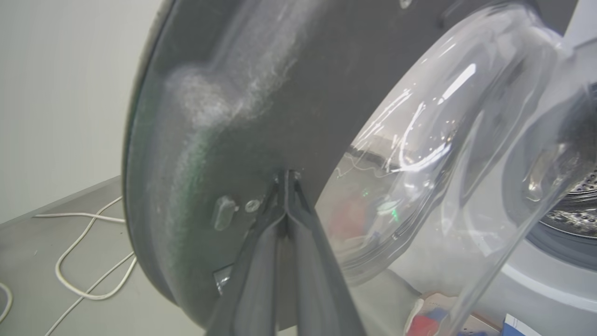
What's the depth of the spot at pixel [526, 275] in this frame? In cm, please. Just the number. 43.1
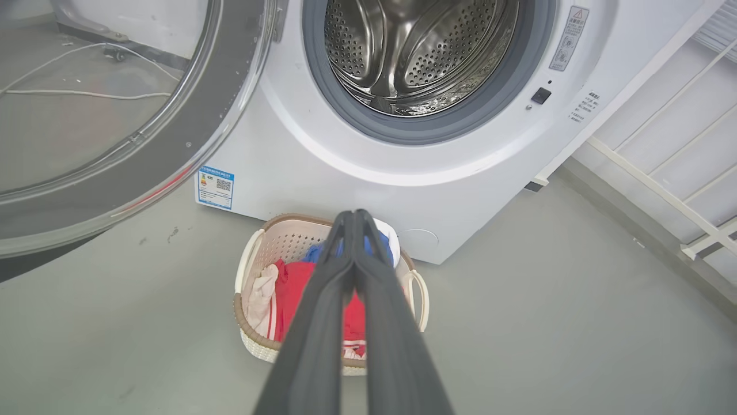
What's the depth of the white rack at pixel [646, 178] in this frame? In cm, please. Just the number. 151.3
